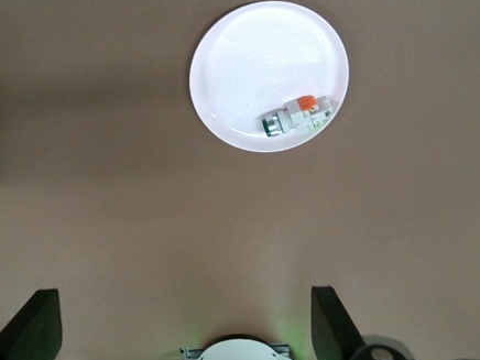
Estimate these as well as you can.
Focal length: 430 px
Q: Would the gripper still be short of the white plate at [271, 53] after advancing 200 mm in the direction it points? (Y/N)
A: Y
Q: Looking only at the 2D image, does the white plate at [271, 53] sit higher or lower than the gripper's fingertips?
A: higher
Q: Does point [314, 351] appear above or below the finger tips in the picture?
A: below
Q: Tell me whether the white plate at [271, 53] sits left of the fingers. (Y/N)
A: N
